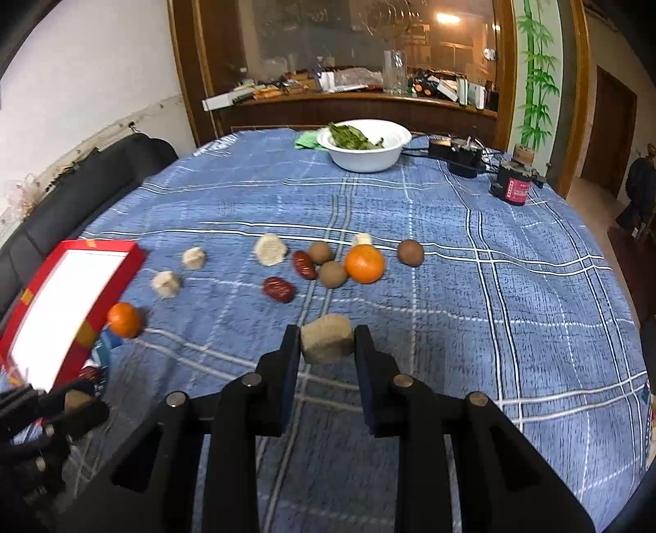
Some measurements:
Of the surface at [463, 196] and the surface at [128, 290], the one sitting further away is the surface at [463, 196].
In the comparison between the surface at [230, 226] and the surface at [142, 357], the closer to the camera is the surface at [142, 357].
The scene depth at the surface at [366, 313] is 18.5 centimeters.
